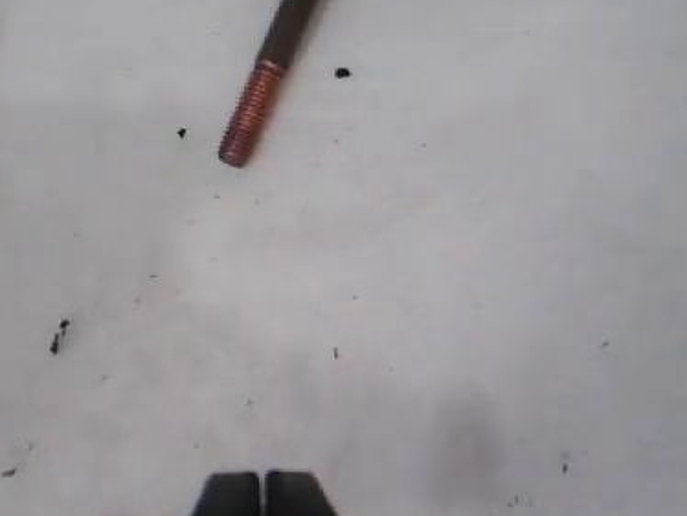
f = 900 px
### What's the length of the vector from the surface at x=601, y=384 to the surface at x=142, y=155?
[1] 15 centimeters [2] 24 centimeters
1

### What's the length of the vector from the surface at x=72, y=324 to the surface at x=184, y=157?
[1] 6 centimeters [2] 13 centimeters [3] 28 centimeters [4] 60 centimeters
1

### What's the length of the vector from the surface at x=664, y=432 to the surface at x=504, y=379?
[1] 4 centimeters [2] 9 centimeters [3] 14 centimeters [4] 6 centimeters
1

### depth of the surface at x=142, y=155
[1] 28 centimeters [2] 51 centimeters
1

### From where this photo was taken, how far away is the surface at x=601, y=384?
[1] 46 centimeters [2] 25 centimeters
2

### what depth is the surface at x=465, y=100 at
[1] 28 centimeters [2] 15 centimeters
1

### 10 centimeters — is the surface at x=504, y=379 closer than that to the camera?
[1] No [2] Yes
1

